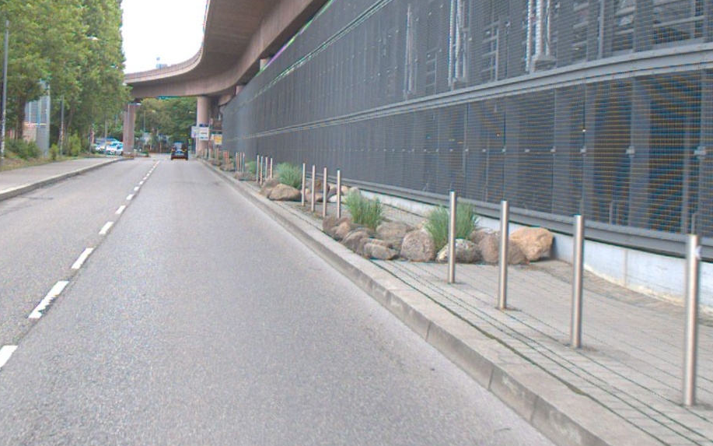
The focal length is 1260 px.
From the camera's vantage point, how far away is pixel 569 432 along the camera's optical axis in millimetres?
6871

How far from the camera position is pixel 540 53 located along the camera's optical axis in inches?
693

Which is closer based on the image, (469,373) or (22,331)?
(469,373)

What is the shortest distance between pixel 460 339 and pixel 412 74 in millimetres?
18452

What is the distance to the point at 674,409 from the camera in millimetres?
7056

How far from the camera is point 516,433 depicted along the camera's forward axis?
7.15m

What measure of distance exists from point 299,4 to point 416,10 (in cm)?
3646

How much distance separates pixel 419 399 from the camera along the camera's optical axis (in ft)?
26.0

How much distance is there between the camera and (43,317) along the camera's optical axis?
1112cm

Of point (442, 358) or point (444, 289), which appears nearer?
point (442, 358)

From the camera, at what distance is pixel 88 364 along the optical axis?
8.93m

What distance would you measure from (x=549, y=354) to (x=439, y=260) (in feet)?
23.1

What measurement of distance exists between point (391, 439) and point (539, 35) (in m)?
11.6

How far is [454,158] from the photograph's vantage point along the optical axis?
22.7 m

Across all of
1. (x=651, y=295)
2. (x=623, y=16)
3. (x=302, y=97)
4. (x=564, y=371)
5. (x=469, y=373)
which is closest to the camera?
(x=564, y=371)

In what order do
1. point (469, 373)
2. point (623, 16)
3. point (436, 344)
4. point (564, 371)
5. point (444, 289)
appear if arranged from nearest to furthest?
point (564, 371) < point (469, 373) < point (436, 344) < point (444, 289) < point (623, 16)

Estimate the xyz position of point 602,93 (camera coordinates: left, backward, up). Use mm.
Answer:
(-2866, -14952, 1443)

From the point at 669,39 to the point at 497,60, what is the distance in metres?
6.67

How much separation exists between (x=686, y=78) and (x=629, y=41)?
2.42 ft

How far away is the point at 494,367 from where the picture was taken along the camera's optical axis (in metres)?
8.41

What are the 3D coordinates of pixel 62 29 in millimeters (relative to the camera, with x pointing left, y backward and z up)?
(16547, -69301, 10385)

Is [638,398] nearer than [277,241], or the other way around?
[638,398]

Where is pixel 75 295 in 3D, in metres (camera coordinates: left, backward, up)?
(2.90, -12.83, -0.71)
